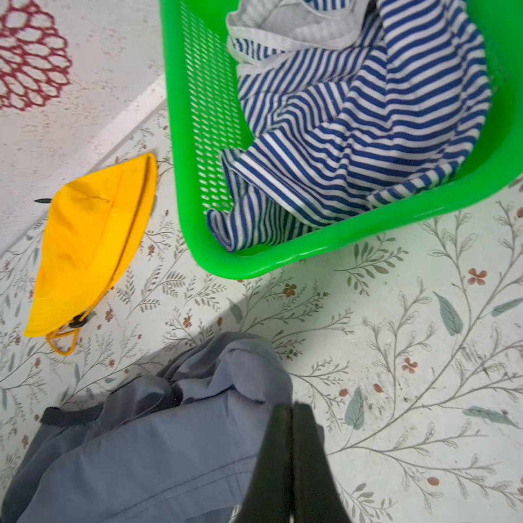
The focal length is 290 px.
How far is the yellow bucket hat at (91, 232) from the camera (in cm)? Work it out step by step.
Actual size ~ 28.4 cm
Edges: (51, 345), (116, 165)
Size in pixels = sqrt((116 - 51)**2 + (345 - 165)**2) = 191 px
Distance = focal length * actual size / size in pixels = 290 * 28.4 / 191 = 43.1 cm
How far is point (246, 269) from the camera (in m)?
0.209
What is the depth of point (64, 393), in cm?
42.8
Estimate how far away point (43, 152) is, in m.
0.480
